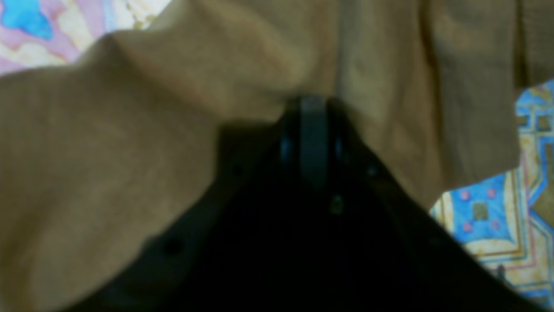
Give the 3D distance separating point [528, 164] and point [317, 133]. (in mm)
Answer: Approximately 110 mm
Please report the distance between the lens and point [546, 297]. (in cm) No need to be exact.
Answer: Approximately 14 cm
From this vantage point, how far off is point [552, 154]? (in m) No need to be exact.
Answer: Approximately 0.14 m
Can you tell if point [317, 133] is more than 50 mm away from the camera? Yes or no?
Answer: Yes
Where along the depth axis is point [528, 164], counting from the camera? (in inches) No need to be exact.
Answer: Approximately 5 in
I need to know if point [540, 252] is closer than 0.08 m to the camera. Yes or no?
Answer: No
